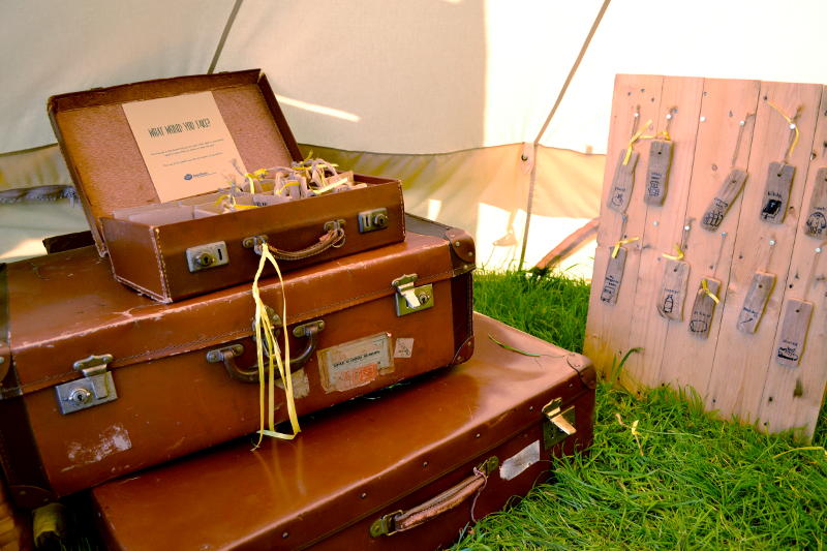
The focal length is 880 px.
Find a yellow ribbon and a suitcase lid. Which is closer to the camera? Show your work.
Yellow ribbon: pixel (277, 353), depth ≈ 116.4 cm
Suitcase lid: pixel (118, 146), depth ≈ 142.8 cm
Compare the depths: 116.4 < 142.8
Answer: yellow ribbon
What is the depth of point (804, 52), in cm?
151.1
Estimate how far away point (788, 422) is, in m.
1.43
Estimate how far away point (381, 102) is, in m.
1.79
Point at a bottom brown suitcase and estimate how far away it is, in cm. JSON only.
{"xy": [373, 463], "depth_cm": 116.6}
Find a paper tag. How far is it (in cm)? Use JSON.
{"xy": [183, 144], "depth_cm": 148.0}
